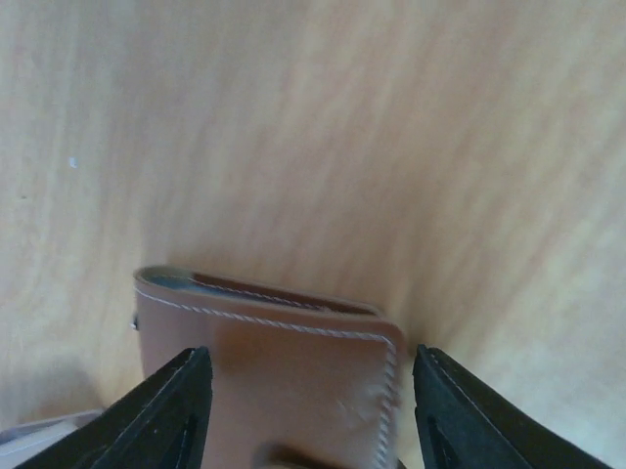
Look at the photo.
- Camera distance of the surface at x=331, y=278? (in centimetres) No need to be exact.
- 10 cm
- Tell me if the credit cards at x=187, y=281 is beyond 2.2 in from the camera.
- Yes
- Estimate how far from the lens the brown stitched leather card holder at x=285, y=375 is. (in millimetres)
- 89 mm
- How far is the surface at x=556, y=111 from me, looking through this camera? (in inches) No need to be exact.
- 3 in
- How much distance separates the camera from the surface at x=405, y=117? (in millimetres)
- 86 mm
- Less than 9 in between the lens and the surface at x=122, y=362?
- Yes
